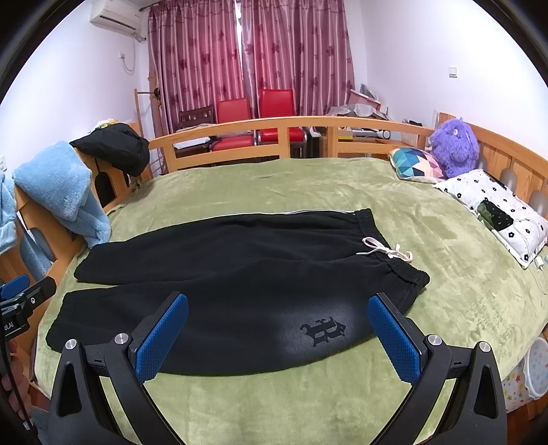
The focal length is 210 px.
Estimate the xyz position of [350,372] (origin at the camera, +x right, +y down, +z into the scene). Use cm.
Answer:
(11.6, 22.4, 27.1)

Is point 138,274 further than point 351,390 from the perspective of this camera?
Yes

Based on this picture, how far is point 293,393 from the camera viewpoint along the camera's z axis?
0.254 m

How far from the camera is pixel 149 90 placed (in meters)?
1.787

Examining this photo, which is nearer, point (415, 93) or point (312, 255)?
point (312, 255)

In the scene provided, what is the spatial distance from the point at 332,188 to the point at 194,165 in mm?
780

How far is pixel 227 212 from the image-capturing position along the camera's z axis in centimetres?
71.8

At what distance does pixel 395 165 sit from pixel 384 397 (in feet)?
3.616

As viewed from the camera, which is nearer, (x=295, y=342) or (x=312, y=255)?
(x=295, y=342)

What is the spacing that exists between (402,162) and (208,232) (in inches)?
39.69

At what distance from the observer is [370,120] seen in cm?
100.5

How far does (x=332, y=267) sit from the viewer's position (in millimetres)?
425

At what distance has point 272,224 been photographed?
606mm

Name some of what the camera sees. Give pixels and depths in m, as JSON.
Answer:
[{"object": "blanket", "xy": [445, 274], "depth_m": 0.406}]

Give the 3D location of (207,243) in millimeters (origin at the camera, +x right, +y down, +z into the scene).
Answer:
(-198, 29, 566)

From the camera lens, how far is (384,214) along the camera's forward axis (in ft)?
2.149

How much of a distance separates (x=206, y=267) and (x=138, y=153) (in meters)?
0.700

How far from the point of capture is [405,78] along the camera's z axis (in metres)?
1.272
